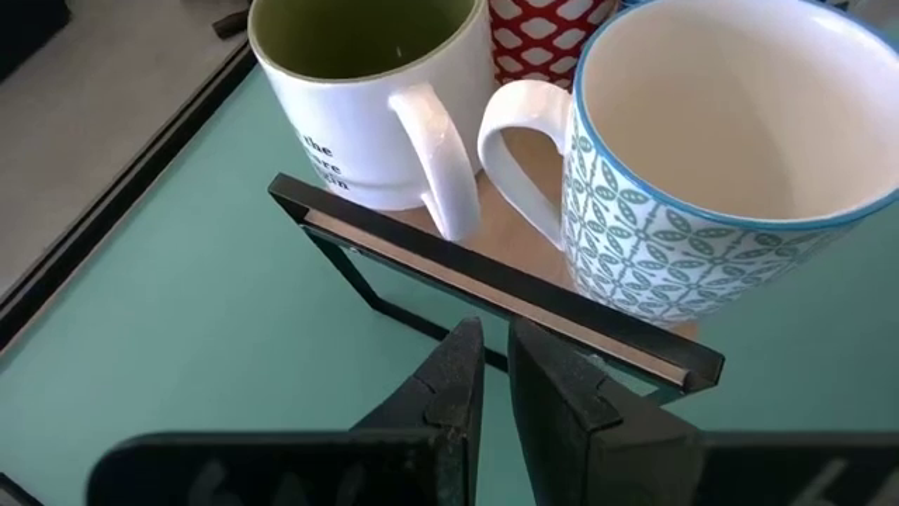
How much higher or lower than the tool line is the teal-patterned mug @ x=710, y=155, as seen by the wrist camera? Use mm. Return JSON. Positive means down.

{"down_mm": -35}

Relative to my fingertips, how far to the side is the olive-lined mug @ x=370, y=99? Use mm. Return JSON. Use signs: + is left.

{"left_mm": 40}

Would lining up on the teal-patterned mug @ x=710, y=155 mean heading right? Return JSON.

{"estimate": true}

